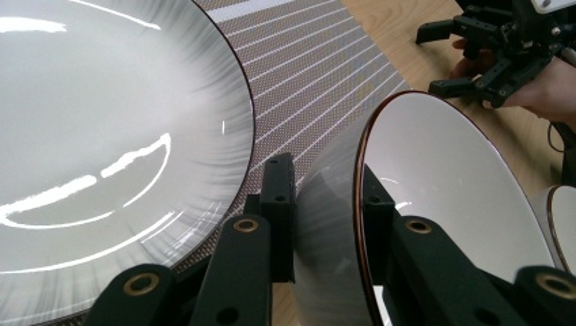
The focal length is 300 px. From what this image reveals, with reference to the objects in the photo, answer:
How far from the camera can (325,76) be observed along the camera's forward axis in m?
0.254

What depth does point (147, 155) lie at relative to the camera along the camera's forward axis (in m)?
0.151

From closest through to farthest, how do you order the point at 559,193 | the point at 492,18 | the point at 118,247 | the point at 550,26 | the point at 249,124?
the point at 118,247, the point at 249,124, the point at 559,193, the point at 550,26, the point at 492,18

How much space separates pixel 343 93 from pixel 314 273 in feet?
0.680

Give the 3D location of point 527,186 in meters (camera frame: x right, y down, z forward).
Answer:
(0.308, 0.030, 0.376)

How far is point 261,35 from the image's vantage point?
0.234 metres

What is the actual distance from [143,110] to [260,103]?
7.7cm

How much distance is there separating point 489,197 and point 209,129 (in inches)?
6.28

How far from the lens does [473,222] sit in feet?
0.547

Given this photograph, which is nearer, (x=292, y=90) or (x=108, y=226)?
(x=108, y=226)

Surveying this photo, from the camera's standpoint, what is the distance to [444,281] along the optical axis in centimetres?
5.3

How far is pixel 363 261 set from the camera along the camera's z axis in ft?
0.209

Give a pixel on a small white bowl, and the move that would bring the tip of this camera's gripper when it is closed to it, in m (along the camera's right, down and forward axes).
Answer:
(435, 197), offset (0.076, 0.012, 0.057)

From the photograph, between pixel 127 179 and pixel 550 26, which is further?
pixel 550 26

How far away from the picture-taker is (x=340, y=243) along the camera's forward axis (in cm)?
7.0

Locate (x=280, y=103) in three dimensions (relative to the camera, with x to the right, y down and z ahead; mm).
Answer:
(-6, -43, 216)

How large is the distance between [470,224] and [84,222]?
0.197m

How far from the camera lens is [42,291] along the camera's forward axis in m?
0.107
